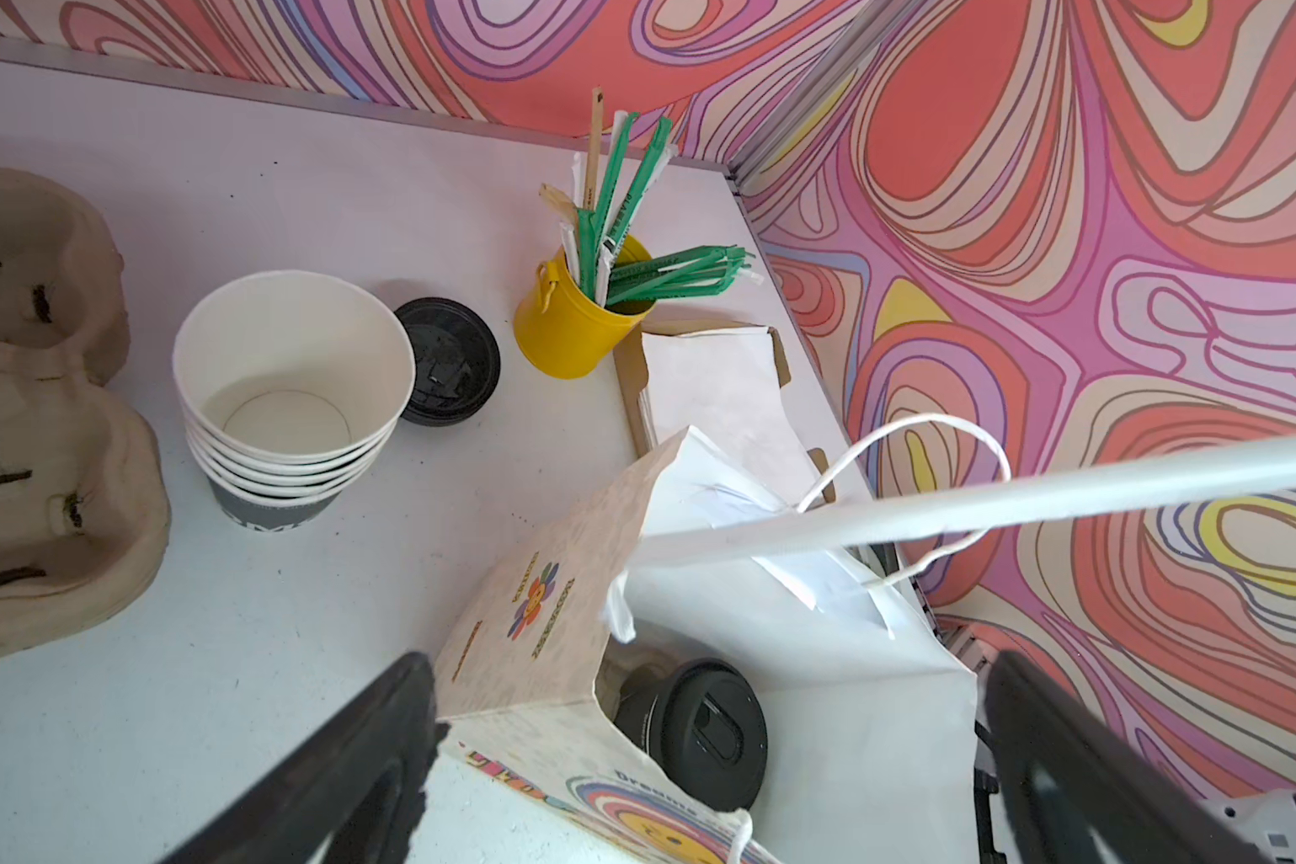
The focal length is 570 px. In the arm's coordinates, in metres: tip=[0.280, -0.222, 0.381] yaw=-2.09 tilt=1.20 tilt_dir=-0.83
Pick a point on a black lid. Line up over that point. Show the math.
Black lid: at (455, 344)
Spot straight below the gripper: (317, 767)
Error right in the picture ≈ -0.001 m
Error up in the picture ≈ 0.269 m
Picture right, in the arm's axes = (cos(yaw), sin(yaw)) = (cos(-2.09), sin(-2.09)) = (-0.496, -0.868)
Picture up, in the arm's axes = (-sin(yaw), cos(yaw)) = (0.868, -0.496)
Move = error right × picture right + error up × picture up = -0.001 × (-0.496, -0.868) + 0.269 × (0.868, -0.496) = (0.234, -0.133) m
New position = tip + move = (0.280, -0.222) + (0.234, -0.133) = (0.514, -0.355) m
Length of the move = √(0.234² + (-0.133)²) = 0.269 m
Lined up already (within 0.02 m)? 0.269 ≥ 0.02, so no
